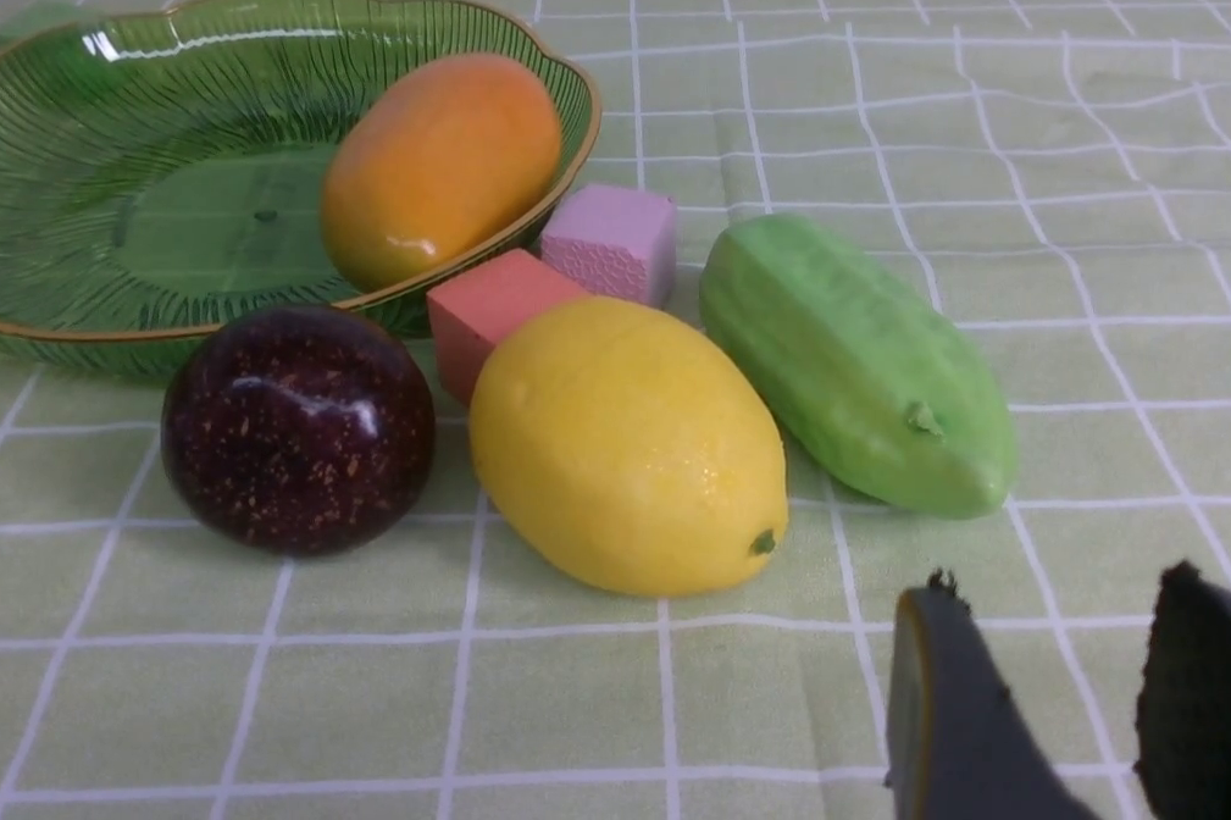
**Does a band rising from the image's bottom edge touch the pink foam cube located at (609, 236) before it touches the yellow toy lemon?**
no

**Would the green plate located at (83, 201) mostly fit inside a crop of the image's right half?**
no

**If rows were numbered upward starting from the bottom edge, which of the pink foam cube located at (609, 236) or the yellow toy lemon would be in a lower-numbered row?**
the yellow toy lemon

